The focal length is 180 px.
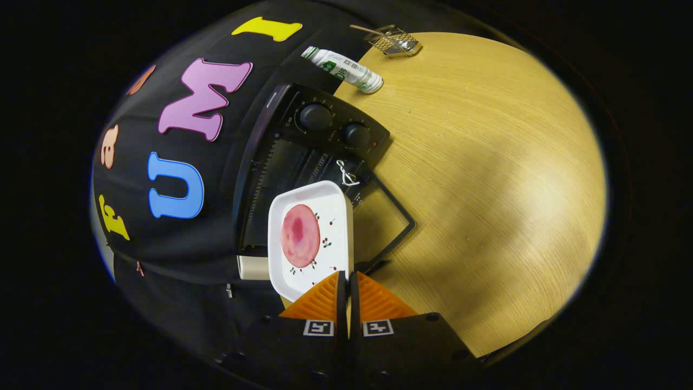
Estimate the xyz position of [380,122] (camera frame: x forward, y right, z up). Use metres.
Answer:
(0.315, 0.057, 0.181)

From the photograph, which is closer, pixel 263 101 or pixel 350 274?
pixel 350 274

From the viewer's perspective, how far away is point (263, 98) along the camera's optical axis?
478 mm

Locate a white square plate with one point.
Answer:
(337, 241)

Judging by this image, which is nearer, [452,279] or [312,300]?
[312,300]

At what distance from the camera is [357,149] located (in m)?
0.243

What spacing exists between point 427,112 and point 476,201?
0.177 m

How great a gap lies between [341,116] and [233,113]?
0.538 metres

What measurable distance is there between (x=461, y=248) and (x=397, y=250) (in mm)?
97

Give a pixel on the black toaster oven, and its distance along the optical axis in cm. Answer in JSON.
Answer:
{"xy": [324, 125], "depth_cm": 19.0}

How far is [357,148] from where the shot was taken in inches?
9.36

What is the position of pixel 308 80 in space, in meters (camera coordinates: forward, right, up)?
(0.506, -0.163, 0.526)

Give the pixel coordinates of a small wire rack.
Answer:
[392, 40]

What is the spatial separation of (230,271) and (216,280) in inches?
5.08

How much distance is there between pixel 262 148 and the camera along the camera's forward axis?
0.611ft

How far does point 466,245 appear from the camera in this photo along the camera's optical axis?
6.94 inches

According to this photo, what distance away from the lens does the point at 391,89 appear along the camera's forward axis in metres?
0.297

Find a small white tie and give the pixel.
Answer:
(346, 176)

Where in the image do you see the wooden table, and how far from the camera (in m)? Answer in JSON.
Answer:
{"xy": [488, 189], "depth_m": 0.163}

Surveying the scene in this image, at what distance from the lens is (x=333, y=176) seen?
27.1cm

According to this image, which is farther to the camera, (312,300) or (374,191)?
(374,191)

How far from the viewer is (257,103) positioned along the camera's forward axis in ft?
1.560
